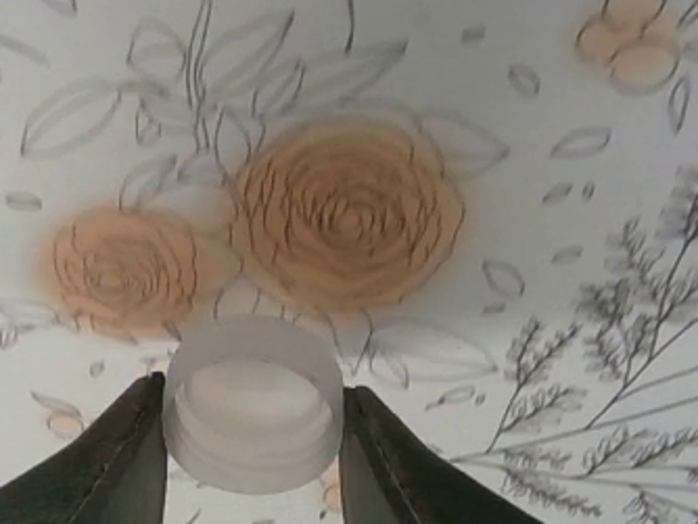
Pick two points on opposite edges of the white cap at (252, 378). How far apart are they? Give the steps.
True size ≈ 3.2 cm
Edge pixels: (252, 316), (252, 493)
Size in the image = 493 - 316 = 177 px
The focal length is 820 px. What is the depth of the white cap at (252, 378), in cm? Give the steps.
Distance = focal length × true size / size in the image = 820 × 3.2 / 177 = 14.8 cm
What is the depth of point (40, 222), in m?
0.146
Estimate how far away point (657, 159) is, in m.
0.131
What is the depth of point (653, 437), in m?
0.167
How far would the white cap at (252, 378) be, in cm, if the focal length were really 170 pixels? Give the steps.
Distance = focal length × true size / size in the image = 170 × 3.2 / 177 = 3.1 cm
